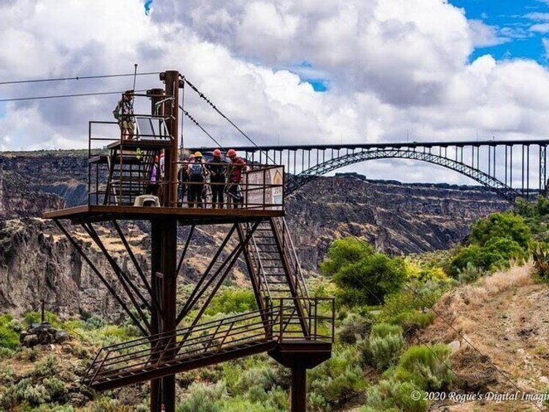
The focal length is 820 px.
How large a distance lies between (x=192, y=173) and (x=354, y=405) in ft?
25.3

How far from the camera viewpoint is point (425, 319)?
22344 mm

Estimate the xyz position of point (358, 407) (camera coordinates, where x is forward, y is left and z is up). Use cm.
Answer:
(1911, -197, -474)

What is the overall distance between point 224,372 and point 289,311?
9912 millimetres

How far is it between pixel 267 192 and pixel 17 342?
2157 centimetres

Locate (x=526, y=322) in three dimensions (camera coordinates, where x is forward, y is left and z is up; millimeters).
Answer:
(19766, -6121, -2839)

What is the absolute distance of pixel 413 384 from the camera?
57.8 ft

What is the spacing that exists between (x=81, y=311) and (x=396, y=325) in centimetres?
5344

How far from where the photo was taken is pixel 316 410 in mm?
19815

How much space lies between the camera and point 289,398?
21.4 m

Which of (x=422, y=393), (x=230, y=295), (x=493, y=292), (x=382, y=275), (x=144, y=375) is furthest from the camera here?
(x=230, y=295)

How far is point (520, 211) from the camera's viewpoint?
7590 cm

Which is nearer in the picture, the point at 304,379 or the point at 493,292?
the point at 304,379

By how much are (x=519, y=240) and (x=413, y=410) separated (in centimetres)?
3747

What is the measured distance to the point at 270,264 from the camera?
34.8 metres

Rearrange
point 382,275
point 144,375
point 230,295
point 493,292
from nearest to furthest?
point 144,375, point 493,292, point 382,275, point 230,295

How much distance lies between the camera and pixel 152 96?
1512 centimetres

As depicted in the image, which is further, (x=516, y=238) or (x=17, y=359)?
(x=516, y=238)

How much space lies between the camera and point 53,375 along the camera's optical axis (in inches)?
929

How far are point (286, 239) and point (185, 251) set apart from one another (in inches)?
100

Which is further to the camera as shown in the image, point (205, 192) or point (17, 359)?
point (17, 359)

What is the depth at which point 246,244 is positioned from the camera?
15221 millimetres

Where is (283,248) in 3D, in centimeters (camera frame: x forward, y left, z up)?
(1551, -18, -80)
